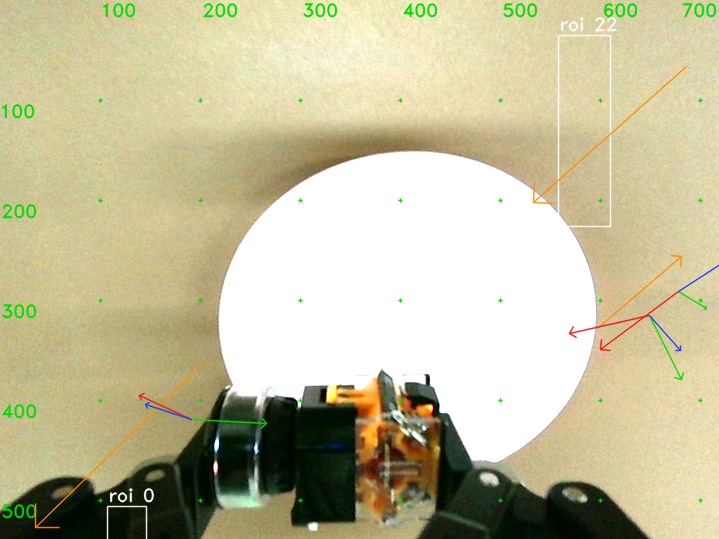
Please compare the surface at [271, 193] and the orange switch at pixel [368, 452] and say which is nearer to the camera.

The orange switch at pixel [368, 452].

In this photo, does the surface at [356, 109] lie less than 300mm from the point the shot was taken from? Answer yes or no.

Yes.

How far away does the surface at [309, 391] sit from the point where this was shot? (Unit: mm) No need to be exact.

137mm.

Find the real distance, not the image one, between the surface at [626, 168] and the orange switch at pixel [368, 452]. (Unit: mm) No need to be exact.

175mm.

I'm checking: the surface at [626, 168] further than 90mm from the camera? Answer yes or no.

Yes.

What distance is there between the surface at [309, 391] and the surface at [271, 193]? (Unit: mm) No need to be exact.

107mm.

